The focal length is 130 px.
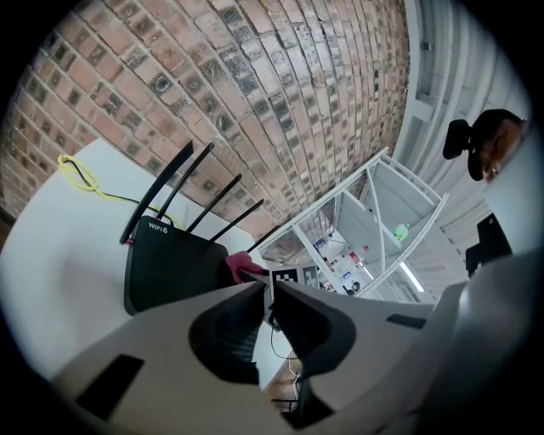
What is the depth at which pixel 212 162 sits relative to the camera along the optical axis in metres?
0.40

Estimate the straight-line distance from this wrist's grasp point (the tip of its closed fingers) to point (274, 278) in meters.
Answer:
0.15

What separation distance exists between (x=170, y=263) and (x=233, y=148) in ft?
1.26

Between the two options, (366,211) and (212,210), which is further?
(366,211)

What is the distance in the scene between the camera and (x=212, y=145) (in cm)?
19.8

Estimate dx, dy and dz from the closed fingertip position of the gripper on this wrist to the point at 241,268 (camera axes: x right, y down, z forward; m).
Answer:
(-0.089, 0.092, 0.220)

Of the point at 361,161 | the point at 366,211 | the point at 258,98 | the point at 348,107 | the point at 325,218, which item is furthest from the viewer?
the point at 325,218

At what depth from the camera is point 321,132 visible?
50.5 cm

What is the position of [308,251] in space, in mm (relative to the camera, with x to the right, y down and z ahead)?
(241, 236, 796)

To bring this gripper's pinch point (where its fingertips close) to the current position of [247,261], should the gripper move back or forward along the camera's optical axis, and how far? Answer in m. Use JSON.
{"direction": "forward", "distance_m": 0.228}

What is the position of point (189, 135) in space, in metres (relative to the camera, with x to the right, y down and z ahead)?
(-0.241, -0.235, 0.301)

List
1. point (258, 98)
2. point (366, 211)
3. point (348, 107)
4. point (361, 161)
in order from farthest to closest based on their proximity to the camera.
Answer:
point (361, 161)
point (366, 211)
point (348, 107)
point (258, 98)

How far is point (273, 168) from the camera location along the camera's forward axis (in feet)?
1.76

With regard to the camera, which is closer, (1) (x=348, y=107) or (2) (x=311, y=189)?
(1) (x=348, y=107)

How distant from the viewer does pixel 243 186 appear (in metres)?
0.53

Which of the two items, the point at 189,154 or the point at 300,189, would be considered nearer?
the point at 189,154

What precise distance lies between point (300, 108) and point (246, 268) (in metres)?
0.57

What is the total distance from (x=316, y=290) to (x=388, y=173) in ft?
4.05

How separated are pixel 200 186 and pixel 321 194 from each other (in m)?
0.78

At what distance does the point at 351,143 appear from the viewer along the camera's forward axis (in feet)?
2.10

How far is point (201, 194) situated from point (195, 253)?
0.924 feet

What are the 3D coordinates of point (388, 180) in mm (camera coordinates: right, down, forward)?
(988, -298, 851)

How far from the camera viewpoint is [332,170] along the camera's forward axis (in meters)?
0.75

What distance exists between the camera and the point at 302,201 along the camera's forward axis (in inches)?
32.84

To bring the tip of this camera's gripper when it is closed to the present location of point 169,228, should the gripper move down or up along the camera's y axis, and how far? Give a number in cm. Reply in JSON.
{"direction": "up", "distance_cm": 2.5}

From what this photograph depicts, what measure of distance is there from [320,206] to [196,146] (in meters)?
0.78

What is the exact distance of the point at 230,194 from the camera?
52.9 cm
